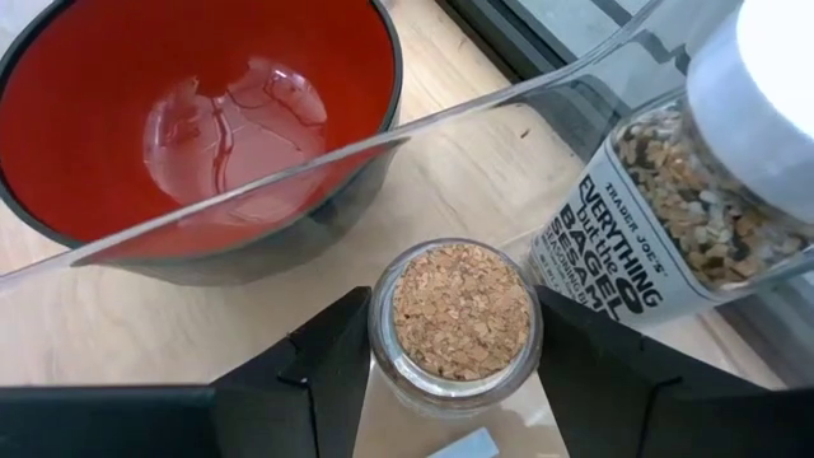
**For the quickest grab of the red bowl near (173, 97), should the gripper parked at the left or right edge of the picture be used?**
Left.

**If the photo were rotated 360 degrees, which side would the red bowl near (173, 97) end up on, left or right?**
Left.

